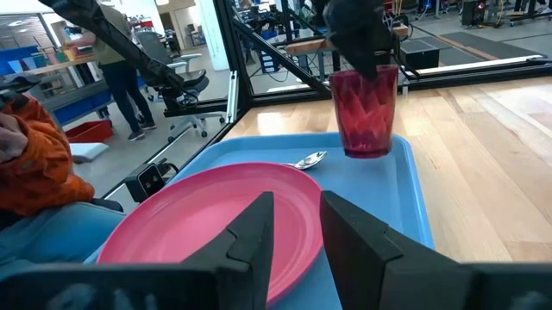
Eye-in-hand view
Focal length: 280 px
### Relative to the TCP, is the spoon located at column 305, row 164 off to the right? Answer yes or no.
Yes

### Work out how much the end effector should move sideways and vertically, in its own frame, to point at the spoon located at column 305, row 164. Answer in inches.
1.4 right, 4.2 down

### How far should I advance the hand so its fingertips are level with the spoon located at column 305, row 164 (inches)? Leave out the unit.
11.8

